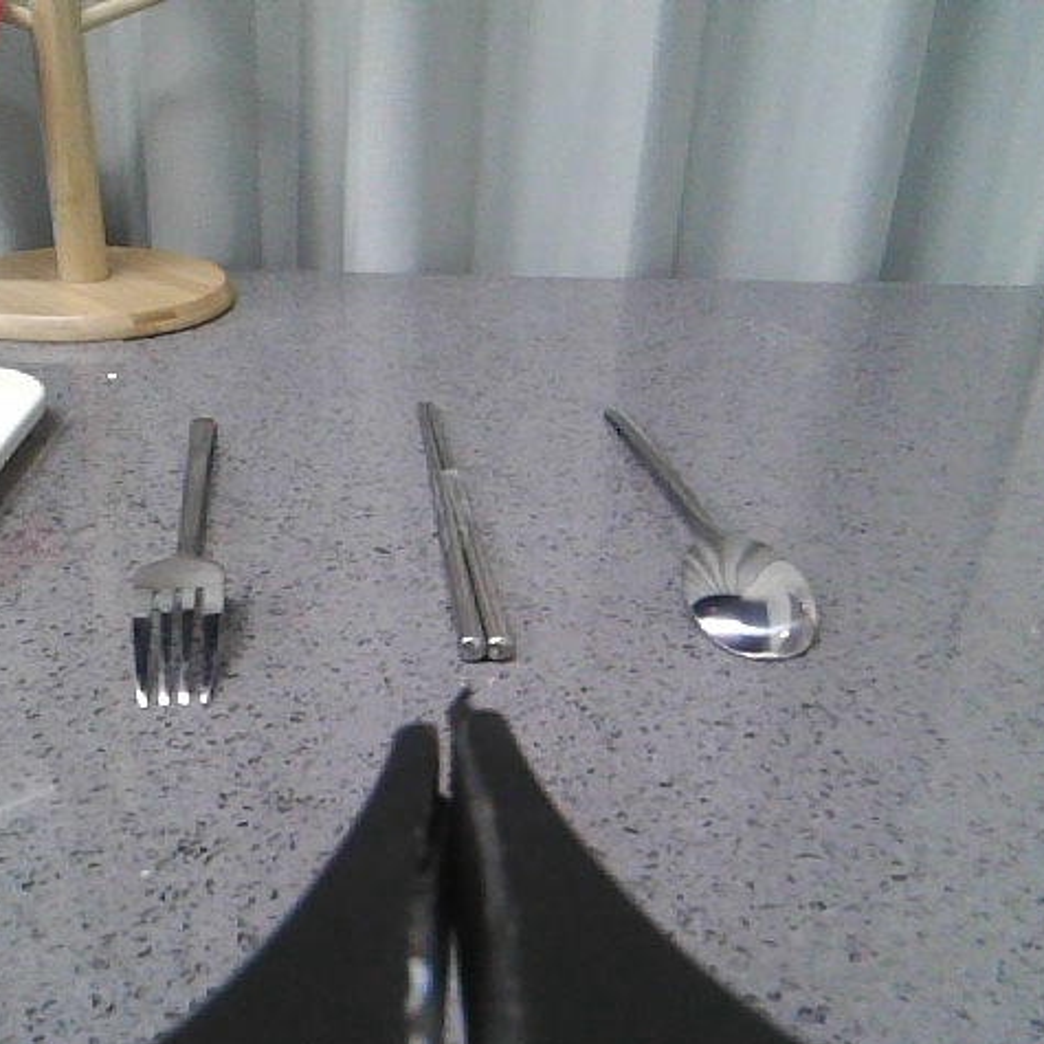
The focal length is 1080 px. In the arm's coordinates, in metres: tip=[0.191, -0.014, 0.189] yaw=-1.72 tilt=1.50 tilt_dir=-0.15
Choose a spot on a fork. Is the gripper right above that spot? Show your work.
Fork: pixel (179, 609)
Going straight down, the gripper lands: below the picture
Error right in the picture: about -0.072 m
Error up in the picture: about 0.158 m
Picture right, in the arm's axes = (cos(yaw), sin(yaw)) = (cos(-1.72), sin(-1.72)) = (-0.149, -0.989)
Picture up, in the arm's axes = (-sin(yaw), cos(yaw)) = (0.989, -0.149)
Move = error right * picture right + error up * picture up = -0.072 * (-0.149, -0.989) + 0.158 * (0.989, -0.149) = (0.167, 0.048) m
Target = tip + move = (0.191, -0.014) + (0.167, 0.048) = (0.358, 0.034) m
Length of the move = sqrt(0.167^2 + 0.048^2) = 0.174 m
Lined up (within 0.02 m)? 0.174 >= 0.02, so no
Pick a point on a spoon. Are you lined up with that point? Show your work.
Spoon: pixel (750, 598)
Going straight down, the gripper lands: below the picture
Error right in the picture: about 0.087 m
Error up in the picture: about 0.178 m
Picture right, in the arm's axes = (cos(yaw), sin(yaw)) = (cos(-1.72), sin(-1.72)) = (-0.149, -0.989)
Picture up, in the arm's axes = (-sin(yaw), cos(yaw)) = (0.989, -0.149)
Move = error right * picture right + error up * picture up = 0.087 * (-0.149, -0.989) + 0.178 * (0.989, -0.149) = (0.163, -0.113) m
Target = tip + move = (0.191, -0.014) + (0.163, -0.113) = (0.354, -0.127) m
Length of the move = sqrt(0.163^2 + (-0.113)^2) = 0.198 m
Lined up (within 0.02 m)? 0.198 >= 0.02, so no
